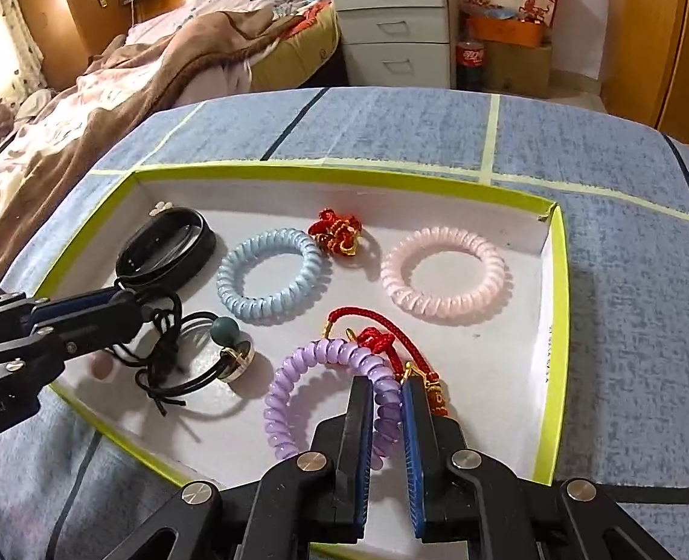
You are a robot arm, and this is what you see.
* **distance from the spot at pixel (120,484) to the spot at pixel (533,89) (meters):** 1.614
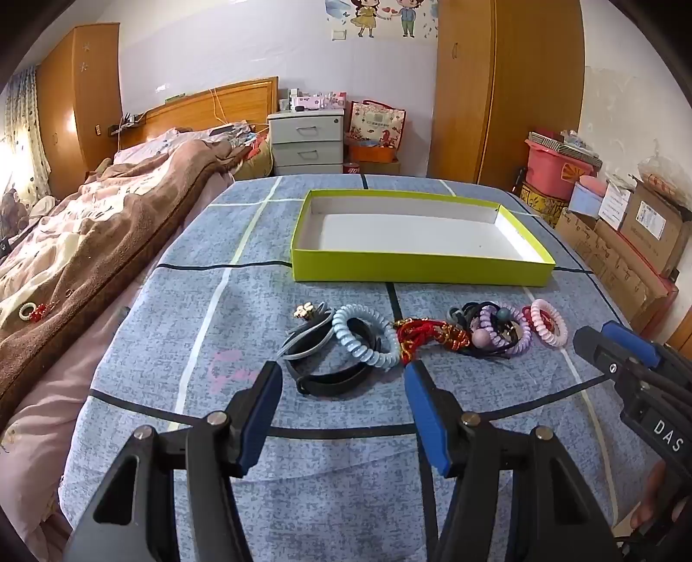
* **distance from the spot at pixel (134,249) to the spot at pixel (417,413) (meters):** 0.594
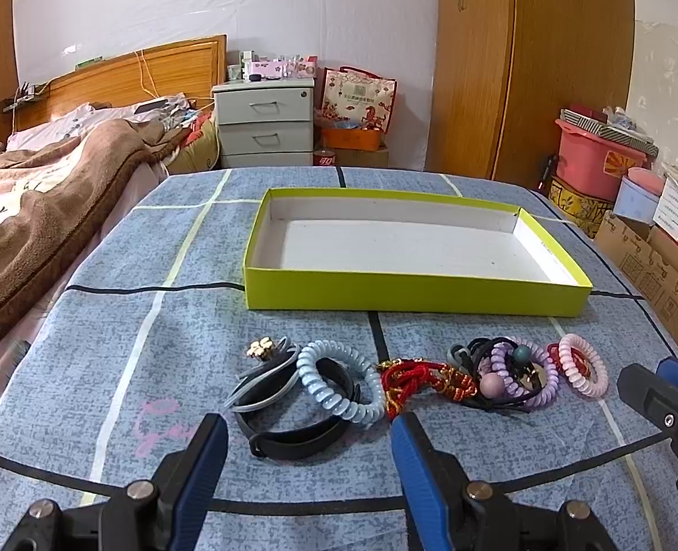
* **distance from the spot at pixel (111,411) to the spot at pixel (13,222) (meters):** 0.680
